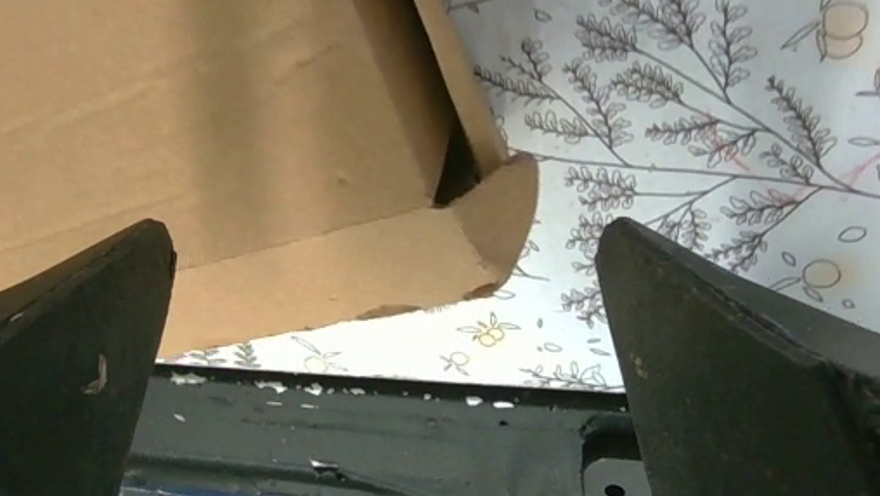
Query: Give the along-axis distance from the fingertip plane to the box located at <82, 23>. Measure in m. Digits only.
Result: 0.059
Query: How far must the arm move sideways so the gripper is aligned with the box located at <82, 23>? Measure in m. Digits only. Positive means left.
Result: 0.075
